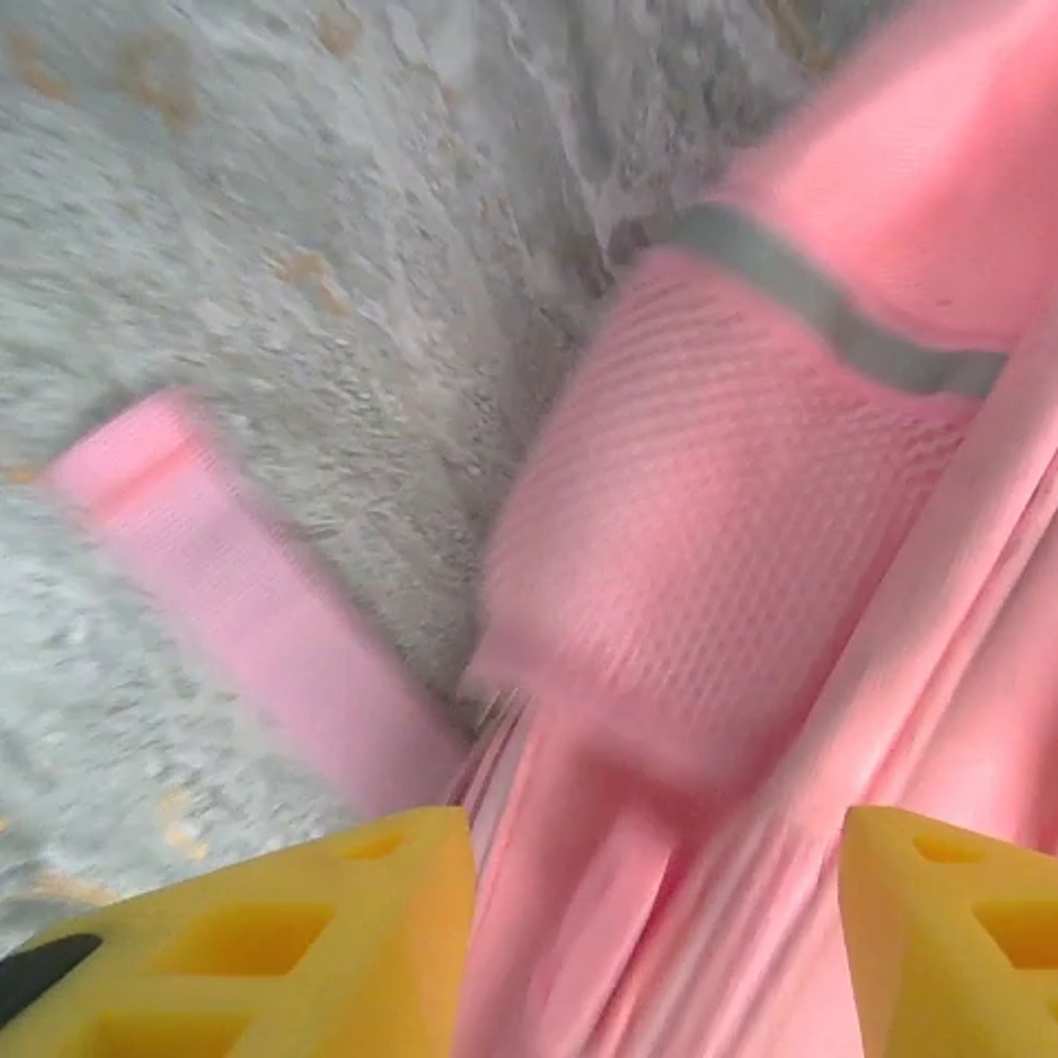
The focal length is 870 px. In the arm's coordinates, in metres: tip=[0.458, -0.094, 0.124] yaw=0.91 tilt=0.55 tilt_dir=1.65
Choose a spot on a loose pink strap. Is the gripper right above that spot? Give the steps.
Loose pink strap: at (236, 596)
Spot straight below the gripper: (456, 656)
Gap right in the picture ~ -0.043 m
Gap up in the picture ~ 0.016 m
Picture right, in the arm's axes = (cos(yaw), sin(yaw)) = (cos(0.91), sin(0.91)) = (0.614, 0.790)
Picture up, in the arm's axes = (-sin(yaw), cos(yaw)) = (-0.790, 0.614)
Move = gap right * picture right + gap up * picture up = -0.043 * (0.614, 0.790) + 0.016 * (-0.790, 0.614) = (-0.039, -0.024) m
New position = tip + move = (0.458, -0.094) + (-0.039, -0.024) = (0.419, -0.118) m
Distance to move = sqrt((-0.039)**2 + (-0.024)**2) = 0.046 m
Lined up (within 0.02 m)? 0.046 >= 0.02, so no
